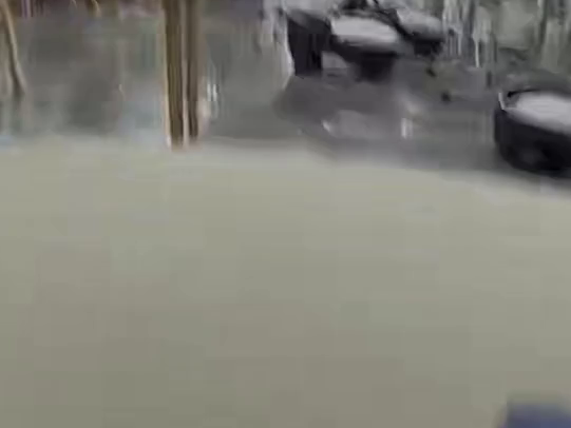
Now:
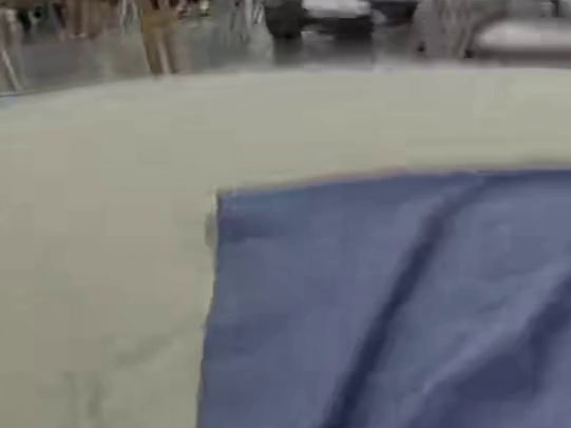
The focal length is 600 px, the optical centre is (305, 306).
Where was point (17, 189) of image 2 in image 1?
[2, 347]
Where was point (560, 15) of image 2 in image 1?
out of view
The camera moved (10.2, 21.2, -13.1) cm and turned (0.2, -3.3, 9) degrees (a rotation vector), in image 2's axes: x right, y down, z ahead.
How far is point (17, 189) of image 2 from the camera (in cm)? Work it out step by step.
Match in image 1: (2, 347)
Lens distortion: too large to triangulate
Depth by eye: about 63.0 cm
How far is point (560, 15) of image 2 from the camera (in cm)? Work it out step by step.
Match in image 1: out of view, so can't triangulate
Depth by eye: about 242.3 cm
